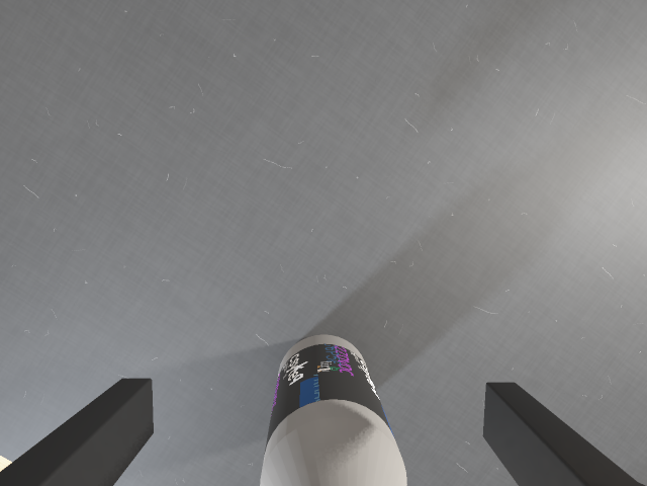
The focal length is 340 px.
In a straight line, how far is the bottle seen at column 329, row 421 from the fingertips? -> Around 2.3 cm to the bottle seen at column 329, row 421.
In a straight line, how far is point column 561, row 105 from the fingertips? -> Around 22.0 cm to point column 561, row 105.
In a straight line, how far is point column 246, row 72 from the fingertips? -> Around 17.7 cm to point column 246, row 72.
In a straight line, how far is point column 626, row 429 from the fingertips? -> Around 24.7 cm to point column 626, row 429.
